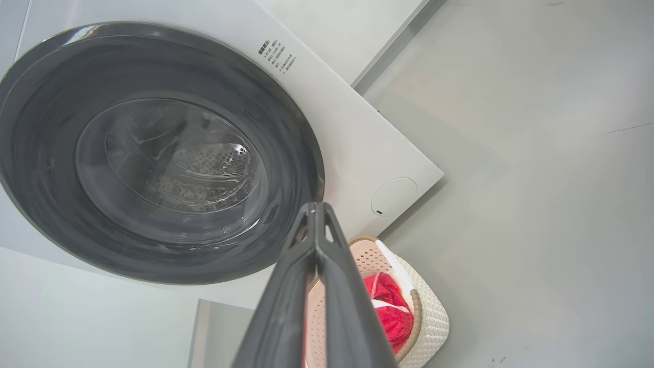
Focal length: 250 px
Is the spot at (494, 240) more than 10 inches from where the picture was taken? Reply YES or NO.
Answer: YES.
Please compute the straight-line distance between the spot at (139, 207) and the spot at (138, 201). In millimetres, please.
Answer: Approx. 14 millimetres.
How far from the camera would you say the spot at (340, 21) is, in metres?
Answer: Approx. 0.863 metres.
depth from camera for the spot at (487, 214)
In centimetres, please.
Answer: Approx. 48.7 centimetres.
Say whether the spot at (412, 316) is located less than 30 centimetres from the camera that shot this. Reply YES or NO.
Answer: NO.
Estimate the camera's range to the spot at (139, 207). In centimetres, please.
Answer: Approx. 47.8 centimetres.
